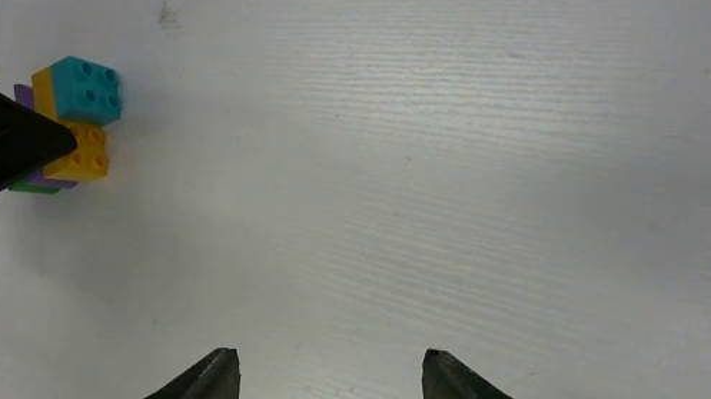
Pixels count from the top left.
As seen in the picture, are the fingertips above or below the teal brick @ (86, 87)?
below
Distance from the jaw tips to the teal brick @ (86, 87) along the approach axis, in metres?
about 0.217 m
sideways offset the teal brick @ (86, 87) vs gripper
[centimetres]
left: 14.3 cm
